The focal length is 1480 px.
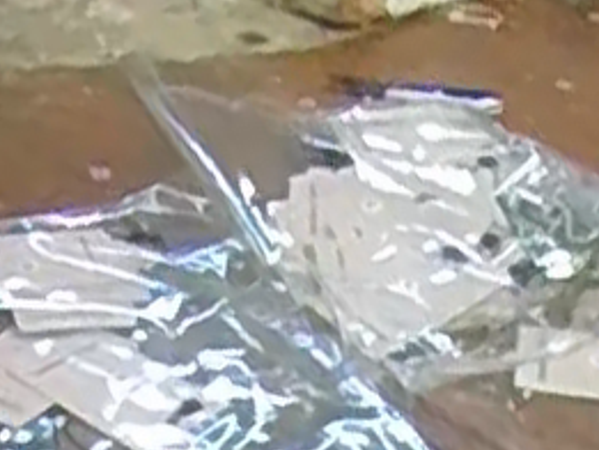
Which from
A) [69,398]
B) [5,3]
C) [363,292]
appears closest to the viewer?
[69,398]

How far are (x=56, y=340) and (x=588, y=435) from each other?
0.741 ft

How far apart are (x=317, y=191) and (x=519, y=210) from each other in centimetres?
10.0

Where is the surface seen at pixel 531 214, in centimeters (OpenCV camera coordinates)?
(11.0, -0.5, 71.4)

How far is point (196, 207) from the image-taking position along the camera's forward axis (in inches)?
28.50

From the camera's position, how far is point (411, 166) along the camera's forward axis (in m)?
0.742

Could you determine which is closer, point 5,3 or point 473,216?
point 473,216

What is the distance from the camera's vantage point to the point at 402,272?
0.669m

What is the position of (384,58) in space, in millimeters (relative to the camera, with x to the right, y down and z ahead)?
(54, -105, 946)

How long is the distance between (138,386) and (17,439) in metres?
0.065

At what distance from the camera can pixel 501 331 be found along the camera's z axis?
652 millimetres

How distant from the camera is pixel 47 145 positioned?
0.787 metres

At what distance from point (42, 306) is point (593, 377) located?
240 millimetres

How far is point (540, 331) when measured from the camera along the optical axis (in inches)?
25.85

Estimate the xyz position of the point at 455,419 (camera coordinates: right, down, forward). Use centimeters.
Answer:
(6.4, 8.0, 61.2)

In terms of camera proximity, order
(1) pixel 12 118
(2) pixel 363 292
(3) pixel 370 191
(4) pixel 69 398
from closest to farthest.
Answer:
(4) pixel 69 398 → (2) pixel 363 292 → (3) pixel 370 191 → (1) pixel 12 118

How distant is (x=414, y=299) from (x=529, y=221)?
8.6 cm

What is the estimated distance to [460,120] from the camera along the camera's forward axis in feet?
2.596

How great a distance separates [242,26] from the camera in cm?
95.0

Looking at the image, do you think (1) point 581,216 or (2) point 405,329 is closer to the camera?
(2) point 405,329

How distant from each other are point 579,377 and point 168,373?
17.5 cm

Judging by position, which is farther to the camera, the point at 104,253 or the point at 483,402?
the point at 104,253

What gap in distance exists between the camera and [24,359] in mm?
622
